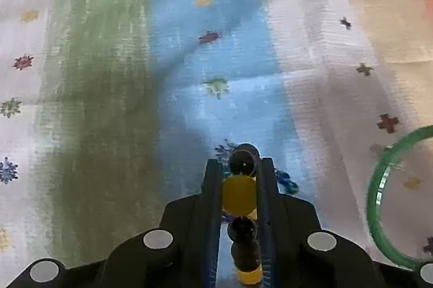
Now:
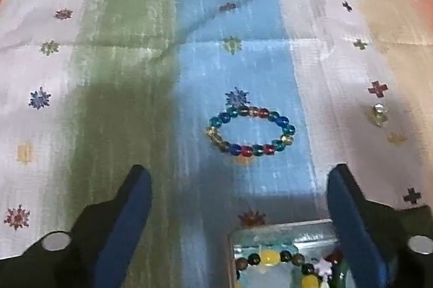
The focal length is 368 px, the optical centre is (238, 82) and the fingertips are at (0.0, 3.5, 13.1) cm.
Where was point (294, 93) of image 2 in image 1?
[293, 141]
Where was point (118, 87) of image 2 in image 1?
[91, 152]
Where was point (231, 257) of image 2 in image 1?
out of view
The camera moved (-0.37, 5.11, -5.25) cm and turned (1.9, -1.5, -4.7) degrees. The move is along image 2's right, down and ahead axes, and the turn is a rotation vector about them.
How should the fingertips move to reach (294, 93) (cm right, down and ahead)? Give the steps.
Same point in image 1: (293, 141)
Lens distortion: small
Without the rotation = (293, 141) rotated by (-1.9, 1.5, 4.7) degrees = (298, 159)
Disparity in y = 159 - 93 = 66 px
Pixels from centre = 159 - 82 = 77 px
Depth = (focal length * move down - pixels from centre * move ahead) / disparity = (368 * 5.11 - 77 * (-5.25)) / 66 = (1880.48 - (-404.25)) / 66 = 2284.73 / 66 = 34.6 cm
Right of the camera = (x - centre x) * depth / focal length = (294 - 238) * 34.6 / 368 = 5.3 cm
Down from the camera = (y - centre y) * depth / focal length = (93 - 82) * 34.6 / 368 = 1.0 cm
From the fingertips = (right, down, depth) - fingertips = (5.3, 1.0, 34.6) - (0.0, 3.5, 13.1) = (5.3, -2.5, 21.5) cm
Between the fingers? no
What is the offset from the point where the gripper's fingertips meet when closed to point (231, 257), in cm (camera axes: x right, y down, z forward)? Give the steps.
Same point in image 1: out of view, so can't triangulate
Estimated depth ≈ 19.6 cm
Right of the camera ≈ -0.4 cm
Down from the camera ≈ 10.2 cm
From the fingertips = (right, down, depth) - fingertips = (-0.4, 10.2, 19.6) - (0.0, 3.5, 13.1) = (-0.4, 6.7, 6.5) cm
Between the fingers? no
